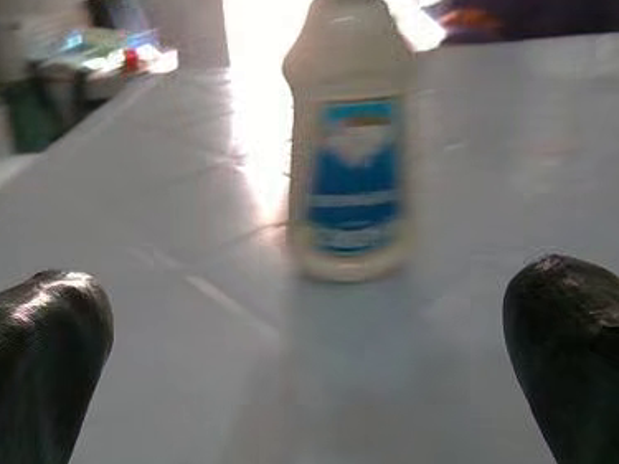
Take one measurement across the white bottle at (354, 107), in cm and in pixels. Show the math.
True size: about 4.5 cm
Opposite edges: (294, 107), (405, 107)
Size in pixels = 405 - 294 = 111 px
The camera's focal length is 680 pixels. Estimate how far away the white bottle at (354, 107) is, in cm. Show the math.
Depth = focal length * true size / size in pixels = 680 * 4.5 / 111 = 27.6 cm
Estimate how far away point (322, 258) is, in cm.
30.2
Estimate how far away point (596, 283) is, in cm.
8.6
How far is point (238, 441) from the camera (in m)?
0.22
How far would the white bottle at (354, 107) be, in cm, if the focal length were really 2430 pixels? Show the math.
Depth = focal length * true size / size in pixels = 2430 * 4.5 / 111 = 98.5 cm
